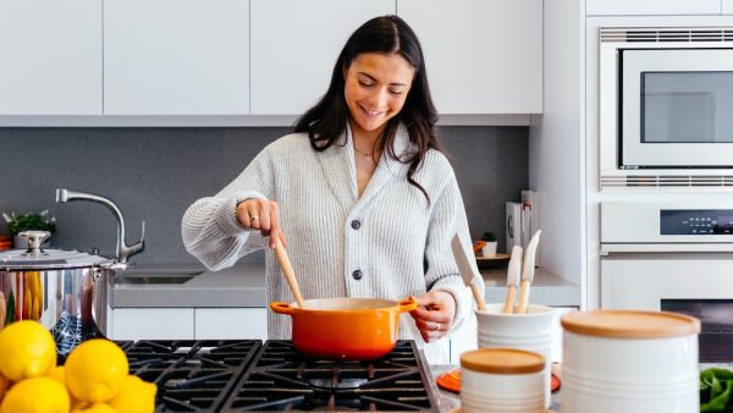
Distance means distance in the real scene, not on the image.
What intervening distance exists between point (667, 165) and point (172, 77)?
5.27ft

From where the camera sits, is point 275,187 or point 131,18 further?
point 131,18

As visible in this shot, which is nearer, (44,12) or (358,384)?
(358,384)

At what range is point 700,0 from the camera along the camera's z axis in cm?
236

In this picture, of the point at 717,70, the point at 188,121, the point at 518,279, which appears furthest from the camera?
the point at 188,121

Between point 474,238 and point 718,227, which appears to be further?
point 474,238

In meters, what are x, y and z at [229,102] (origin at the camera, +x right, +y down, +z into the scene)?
(-0.46, -0.35, 2.72)

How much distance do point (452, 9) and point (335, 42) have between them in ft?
1.35

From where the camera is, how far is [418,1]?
8.95ft

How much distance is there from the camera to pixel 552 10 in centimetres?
262

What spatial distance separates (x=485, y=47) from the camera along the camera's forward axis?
8.93 ft

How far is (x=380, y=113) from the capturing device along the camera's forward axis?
1.63 metres

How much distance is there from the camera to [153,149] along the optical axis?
10.1 ft

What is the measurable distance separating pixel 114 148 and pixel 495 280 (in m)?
1.53

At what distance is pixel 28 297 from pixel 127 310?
117 cm

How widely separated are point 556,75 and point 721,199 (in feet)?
2.06

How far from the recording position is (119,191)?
3.08 meters

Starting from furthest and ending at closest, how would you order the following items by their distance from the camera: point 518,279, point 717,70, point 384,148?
point 717,70 → point 384,148 → point 518,279

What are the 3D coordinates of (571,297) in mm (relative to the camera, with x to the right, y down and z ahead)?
(606, 270, 2385)

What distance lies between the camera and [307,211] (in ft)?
5.46

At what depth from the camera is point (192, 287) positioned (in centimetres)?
240

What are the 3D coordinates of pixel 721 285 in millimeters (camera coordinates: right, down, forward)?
(1040, 231, 2359)

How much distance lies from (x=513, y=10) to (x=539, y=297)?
100 cm
